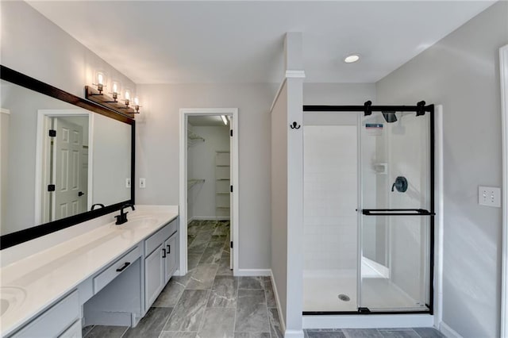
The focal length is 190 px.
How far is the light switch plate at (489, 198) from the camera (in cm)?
134.4
